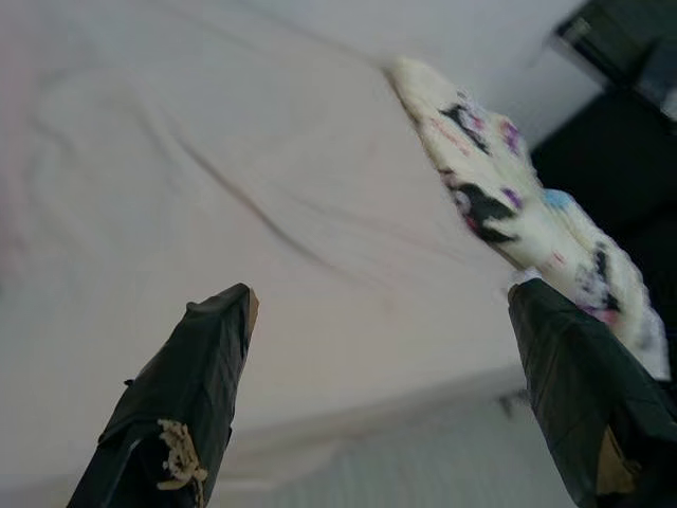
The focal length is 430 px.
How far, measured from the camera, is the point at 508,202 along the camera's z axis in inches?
39.77

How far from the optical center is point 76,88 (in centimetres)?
51.2

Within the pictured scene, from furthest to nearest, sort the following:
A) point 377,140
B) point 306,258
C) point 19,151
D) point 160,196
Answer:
point 377,140 → point 306,258 → point 160,196 → point 19,151

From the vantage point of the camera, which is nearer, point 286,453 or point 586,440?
point 586,440

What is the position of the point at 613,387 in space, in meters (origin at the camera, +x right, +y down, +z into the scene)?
(0.043, 0.022, 0.067)

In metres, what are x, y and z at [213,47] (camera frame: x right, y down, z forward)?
(-0.228, -0.356, 0.757)

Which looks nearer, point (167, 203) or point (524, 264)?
point (167, 203)

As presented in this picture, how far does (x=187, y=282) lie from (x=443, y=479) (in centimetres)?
88.0

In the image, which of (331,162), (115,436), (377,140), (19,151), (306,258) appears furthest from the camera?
(377,140)

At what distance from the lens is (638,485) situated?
0.060 meters

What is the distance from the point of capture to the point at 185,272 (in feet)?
1.555

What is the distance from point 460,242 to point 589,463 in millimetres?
849

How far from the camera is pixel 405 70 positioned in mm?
1089

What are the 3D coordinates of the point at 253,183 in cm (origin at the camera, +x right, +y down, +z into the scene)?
(-12.6, -9.0, 61.4)

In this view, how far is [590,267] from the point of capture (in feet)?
3.382

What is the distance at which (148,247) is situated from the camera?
1.514 ft

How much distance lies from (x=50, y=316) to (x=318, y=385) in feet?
0.948

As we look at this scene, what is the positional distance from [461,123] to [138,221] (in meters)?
0.922

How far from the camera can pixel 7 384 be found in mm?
330

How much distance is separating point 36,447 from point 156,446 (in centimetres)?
35.8

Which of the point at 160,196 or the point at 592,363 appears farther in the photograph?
the point at 160,196

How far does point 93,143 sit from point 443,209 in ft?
2.195

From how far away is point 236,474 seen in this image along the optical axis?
503mm
